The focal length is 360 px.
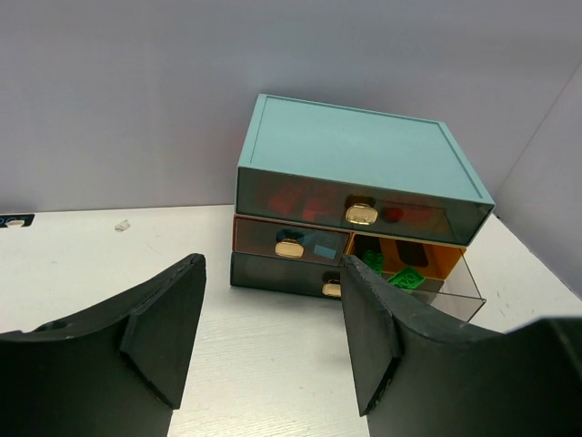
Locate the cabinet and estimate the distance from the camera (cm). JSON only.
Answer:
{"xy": [355, 147], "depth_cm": 51.4}

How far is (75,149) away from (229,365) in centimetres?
43.3

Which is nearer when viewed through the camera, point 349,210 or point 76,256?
point 349,210

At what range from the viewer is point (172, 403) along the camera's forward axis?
10.8cm

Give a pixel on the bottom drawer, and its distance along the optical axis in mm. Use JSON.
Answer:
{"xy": [274, 274], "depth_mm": 558}

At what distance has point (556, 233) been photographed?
2.522ft

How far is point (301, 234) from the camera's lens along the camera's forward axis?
49.7cm

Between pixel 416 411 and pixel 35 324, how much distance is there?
57.1 centimetres

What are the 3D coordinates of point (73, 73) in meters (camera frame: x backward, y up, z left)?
(-0.517, 0.217, 0.309)

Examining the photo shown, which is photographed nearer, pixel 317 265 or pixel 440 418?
pixel 440 418

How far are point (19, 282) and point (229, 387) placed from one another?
360mm

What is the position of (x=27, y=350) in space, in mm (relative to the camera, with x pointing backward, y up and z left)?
(-48, -18, 35)

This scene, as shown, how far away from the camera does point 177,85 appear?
1.849 feet

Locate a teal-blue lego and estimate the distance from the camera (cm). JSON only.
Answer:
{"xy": [320, 247], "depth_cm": 51.1}

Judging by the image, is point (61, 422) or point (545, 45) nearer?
point (61, 422)

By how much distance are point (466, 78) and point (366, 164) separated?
366 millimetres

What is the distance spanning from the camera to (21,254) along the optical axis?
1.890 ft

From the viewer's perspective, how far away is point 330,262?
531mm

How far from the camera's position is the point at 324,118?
22.48 inches

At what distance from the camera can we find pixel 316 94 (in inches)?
24.77
